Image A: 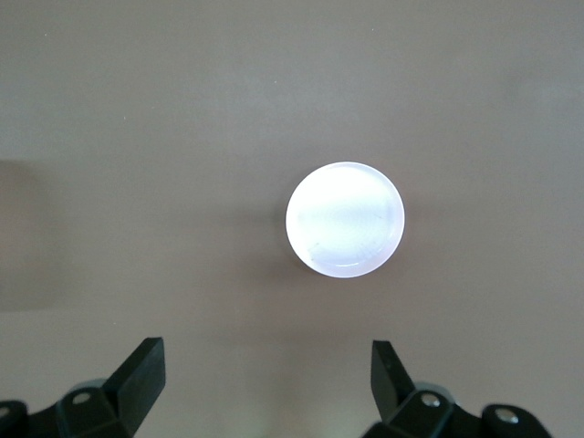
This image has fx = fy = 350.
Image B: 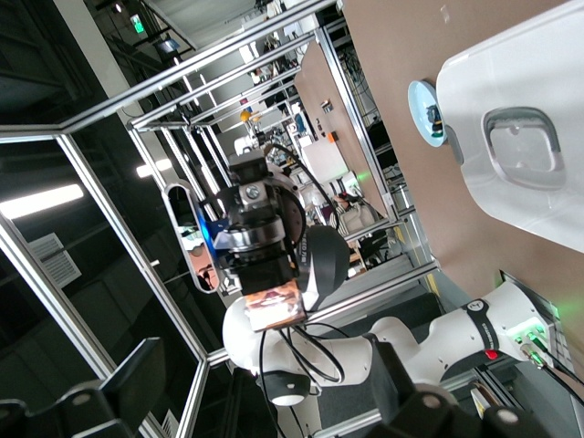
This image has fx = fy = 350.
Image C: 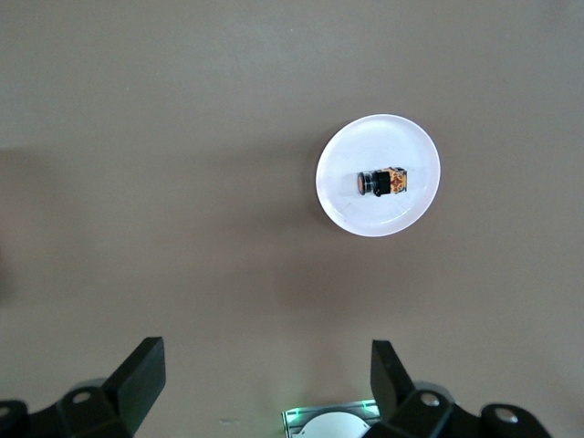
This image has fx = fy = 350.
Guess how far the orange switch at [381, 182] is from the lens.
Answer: ~513 mm
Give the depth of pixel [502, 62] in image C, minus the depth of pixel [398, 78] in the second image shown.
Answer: -557 mm
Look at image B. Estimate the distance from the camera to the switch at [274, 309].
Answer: ~216 mm
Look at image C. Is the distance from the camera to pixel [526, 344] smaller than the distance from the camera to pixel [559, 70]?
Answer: no
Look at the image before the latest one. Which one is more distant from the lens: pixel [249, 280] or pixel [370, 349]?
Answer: pixel [370, 349]
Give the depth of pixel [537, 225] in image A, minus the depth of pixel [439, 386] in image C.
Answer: -115 mm
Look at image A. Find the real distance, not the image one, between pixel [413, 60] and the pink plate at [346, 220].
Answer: ~260 mm
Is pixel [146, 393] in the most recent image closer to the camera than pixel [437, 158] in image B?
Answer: yes
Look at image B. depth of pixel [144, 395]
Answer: ~129 mm
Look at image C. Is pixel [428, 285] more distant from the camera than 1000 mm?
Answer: no
